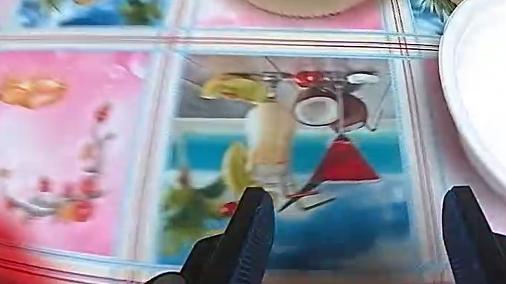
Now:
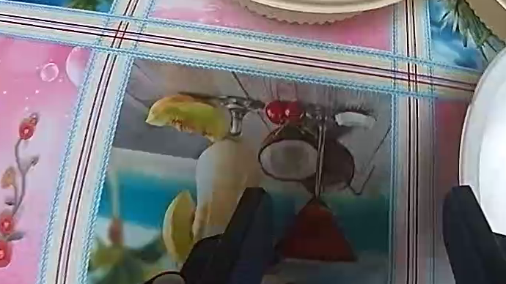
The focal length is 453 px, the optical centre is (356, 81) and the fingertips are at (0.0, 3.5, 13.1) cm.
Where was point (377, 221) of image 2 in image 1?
[391, 149]
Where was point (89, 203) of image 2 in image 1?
[160, 161]
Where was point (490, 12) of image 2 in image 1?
out of view
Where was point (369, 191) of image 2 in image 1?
[382, 127]
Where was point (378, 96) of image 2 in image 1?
[378, 61]
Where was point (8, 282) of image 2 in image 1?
[90, 232]
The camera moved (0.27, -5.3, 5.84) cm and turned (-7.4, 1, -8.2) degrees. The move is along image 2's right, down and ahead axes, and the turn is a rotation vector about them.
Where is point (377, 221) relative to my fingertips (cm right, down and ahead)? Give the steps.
In image 1: (391, 149)
Lens distortion: small
Corrected for the turn = (391, 149) rotated by (7.4, -1, 8.2) degrees = (377, 94)
Disparity in y = 94 − 221 = -127 px
Pixels from centre = 94 − 81 = 13 px
Depth = (focal length × move down − pixels from centre × move ahead) / disparity = (453 × (-5.3) − 13 × 5.84) / (-127) = (-2400.9 − 75.92) / (-127) = -2476.82 / (-127) = 19.5 cm
Right of the camera ≈ 0.9 cm
Down from the camera ≈ 6.2 cm
Offset = (right, down, depth) − fingertips = (0.9, 6.2, 19.5) − (0.0, 3.5, 13.1) = (0.9, 2.7, 6.4) cm
Between the fingers? no
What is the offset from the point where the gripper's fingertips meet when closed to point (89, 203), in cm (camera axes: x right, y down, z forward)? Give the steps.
In image 1: (160, 161)
Lens distortion: too large to triangulate
Depth ≈ 16.0 cm
Right of the camera ≈ -11.1 cm
Down from the camera ≈ 5.1 cm
Offset = (right, down, depth) − fingertips = (-11.1, 5.1, 16.0) − (0.0, 3.5, 13.1) = (-11.1, 1.6, 2.9) cm
Between the fingers? no
